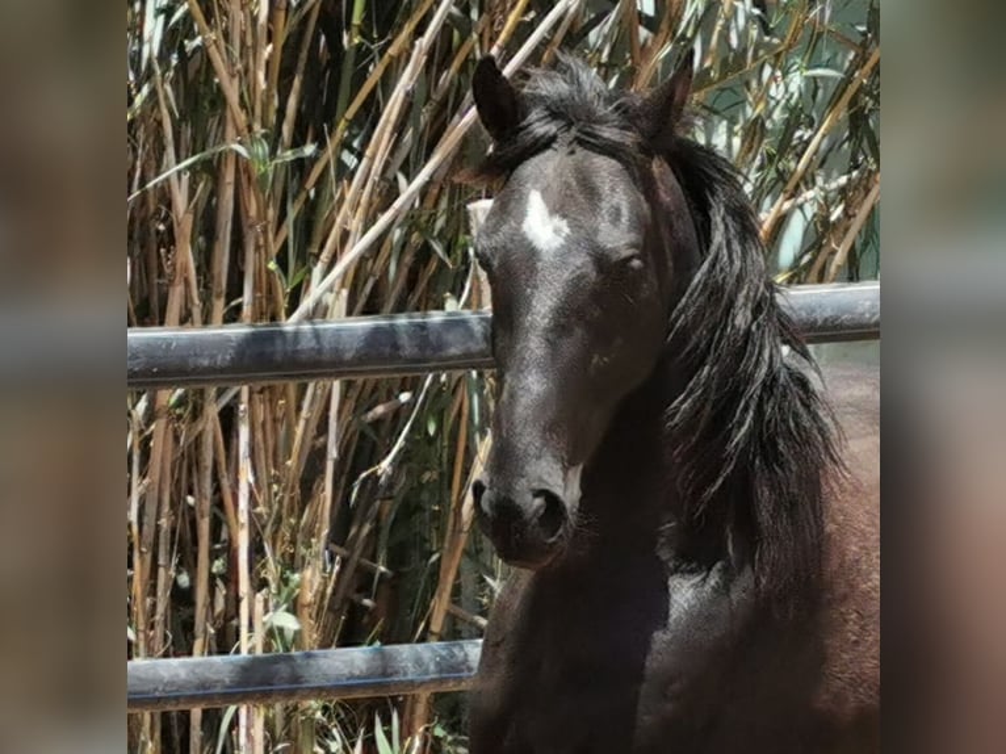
width of the galvanized pipe near (405, 344)? (Unit: cm) Return JSON.
Answer: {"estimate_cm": 7}
Find the distance between the galvanized pipe near (405, 344) and the camera. (Unit: cm) Return JSON.
Answer: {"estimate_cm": 311}
